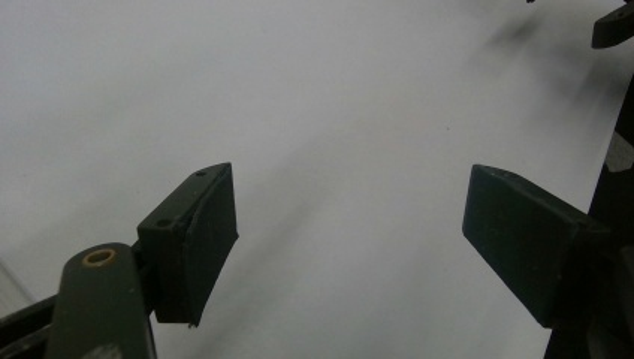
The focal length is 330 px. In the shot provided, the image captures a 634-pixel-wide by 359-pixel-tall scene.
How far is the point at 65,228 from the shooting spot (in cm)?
13.9

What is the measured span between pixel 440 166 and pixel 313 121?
3.41 inches

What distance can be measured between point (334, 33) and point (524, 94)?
16.4 centimetres

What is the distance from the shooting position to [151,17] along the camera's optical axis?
0.639 feet

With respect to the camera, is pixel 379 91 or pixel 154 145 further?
pixel 379 91

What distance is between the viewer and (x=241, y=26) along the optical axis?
0.211 m

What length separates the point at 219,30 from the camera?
0.204 m

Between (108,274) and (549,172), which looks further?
(549,172)

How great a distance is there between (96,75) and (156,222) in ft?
0.481

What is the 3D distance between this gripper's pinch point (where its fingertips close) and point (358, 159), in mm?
84

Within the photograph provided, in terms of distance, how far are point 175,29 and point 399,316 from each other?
20.7 cm

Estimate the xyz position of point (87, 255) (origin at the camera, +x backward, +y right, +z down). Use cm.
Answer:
(-6.6, -4.7, 1.6)

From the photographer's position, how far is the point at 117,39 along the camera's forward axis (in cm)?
18.2

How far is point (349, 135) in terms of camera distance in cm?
19.8

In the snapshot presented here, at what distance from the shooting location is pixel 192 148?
0.552 ft

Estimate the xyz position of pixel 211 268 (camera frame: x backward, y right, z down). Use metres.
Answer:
(-0.081, -0.027, 0.022)

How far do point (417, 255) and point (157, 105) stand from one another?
0.163 meters

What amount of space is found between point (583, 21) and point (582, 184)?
0.697 ft

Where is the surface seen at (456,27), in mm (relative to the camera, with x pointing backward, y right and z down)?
(-275, 119, -130)

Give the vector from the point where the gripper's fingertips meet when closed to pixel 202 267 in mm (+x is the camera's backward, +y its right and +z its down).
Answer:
(36, -37, 18)

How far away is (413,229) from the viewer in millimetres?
185

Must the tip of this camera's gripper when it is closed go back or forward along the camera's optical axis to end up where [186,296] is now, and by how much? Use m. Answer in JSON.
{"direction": "back", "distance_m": 0.042}

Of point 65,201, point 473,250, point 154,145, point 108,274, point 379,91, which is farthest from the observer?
point 379,91

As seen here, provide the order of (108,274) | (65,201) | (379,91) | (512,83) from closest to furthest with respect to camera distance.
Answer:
(108,274), (65,201), (379,91), (512,83)

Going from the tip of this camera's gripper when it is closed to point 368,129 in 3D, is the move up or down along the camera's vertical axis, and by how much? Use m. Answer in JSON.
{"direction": "up", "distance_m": 0.034}

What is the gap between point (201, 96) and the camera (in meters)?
0.182

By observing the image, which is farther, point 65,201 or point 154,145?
point 154,145
